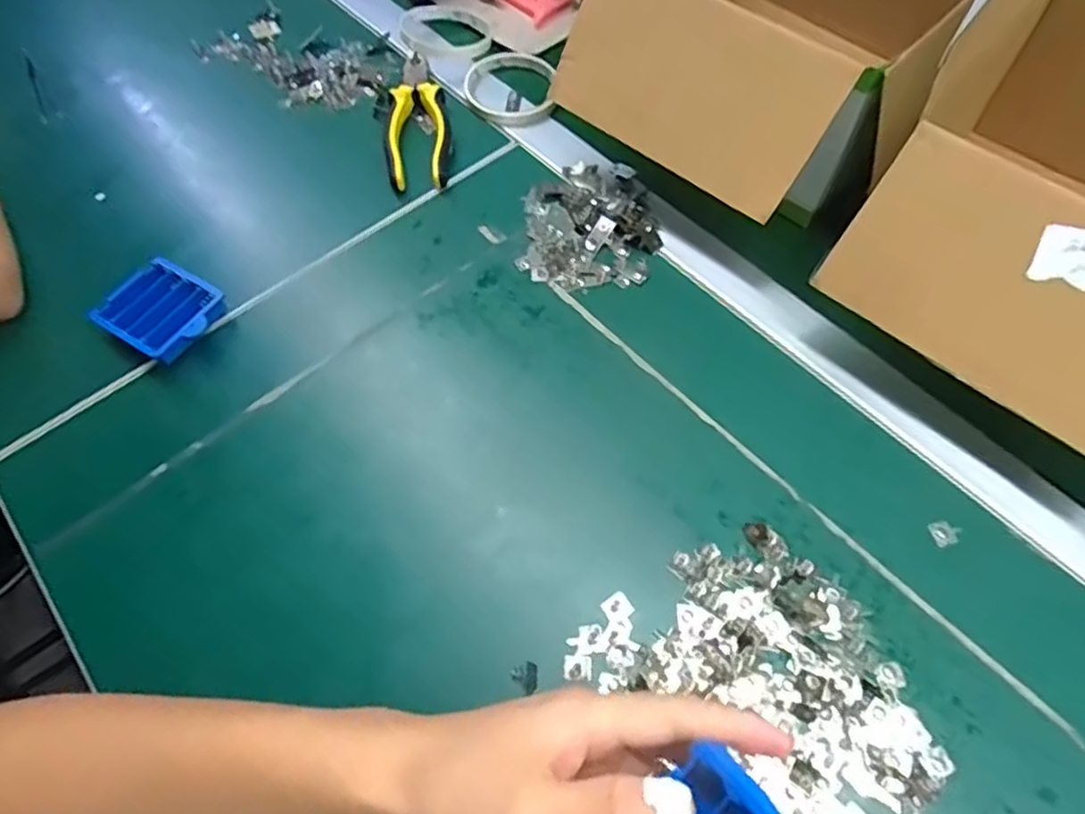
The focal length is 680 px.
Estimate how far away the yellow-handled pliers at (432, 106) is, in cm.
57.1
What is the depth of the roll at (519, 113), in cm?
59.3
